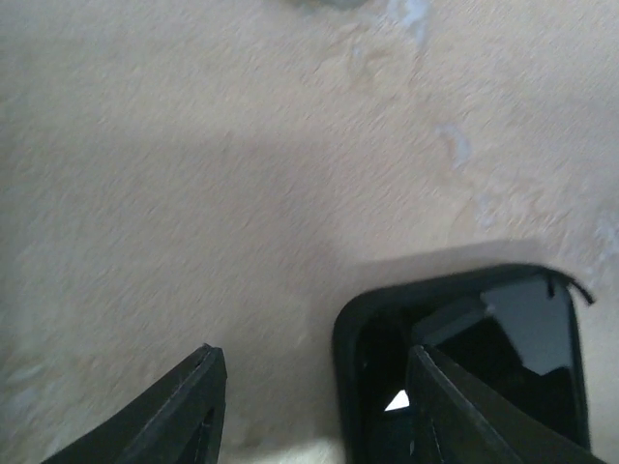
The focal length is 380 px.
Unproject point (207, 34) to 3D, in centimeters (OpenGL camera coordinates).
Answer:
(-2.7, 5.2, -9.7)

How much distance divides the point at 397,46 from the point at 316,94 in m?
0.030

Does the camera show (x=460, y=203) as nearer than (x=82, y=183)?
No

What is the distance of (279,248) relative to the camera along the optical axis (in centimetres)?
10.2

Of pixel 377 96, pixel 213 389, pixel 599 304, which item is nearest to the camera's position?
pixel 213 389

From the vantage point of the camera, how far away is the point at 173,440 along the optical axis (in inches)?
2.60

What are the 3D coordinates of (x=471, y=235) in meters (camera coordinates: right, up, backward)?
(0.050, -0.001, -0.118)

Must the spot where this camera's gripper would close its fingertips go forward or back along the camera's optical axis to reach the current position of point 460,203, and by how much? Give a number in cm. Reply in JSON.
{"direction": "forward", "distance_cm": 2.1}

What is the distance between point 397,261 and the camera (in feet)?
0.365

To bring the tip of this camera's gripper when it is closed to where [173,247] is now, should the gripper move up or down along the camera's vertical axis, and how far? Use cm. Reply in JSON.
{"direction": "up", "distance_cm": 3.0}

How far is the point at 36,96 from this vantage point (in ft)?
0.287

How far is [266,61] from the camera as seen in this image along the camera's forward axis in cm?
10.1

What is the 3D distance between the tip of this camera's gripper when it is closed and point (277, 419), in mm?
21

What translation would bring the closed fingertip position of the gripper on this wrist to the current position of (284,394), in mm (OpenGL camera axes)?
(-8, -10, -8)

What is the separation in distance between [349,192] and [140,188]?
55 millimetres

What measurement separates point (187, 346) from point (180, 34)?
80 millimetres

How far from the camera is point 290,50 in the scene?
103mm

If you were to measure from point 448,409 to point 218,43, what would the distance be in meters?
0.100

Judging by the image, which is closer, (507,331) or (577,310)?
(507,331)

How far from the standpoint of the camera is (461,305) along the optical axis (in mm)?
104

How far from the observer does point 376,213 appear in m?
0.110

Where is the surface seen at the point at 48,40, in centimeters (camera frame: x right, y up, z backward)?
(-6.2, 4.5, -8.8)

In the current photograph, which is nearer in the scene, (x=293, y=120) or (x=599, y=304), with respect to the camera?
(x=293, y=120)

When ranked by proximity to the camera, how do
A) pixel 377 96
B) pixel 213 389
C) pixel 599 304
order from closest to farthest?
pixel 213 389
pixel 377 96
pixel 599 304

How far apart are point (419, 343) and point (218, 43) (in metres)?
0.095

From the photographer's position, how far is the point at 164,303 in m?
0.095

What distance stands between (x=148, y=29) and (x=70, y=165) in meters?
0.039
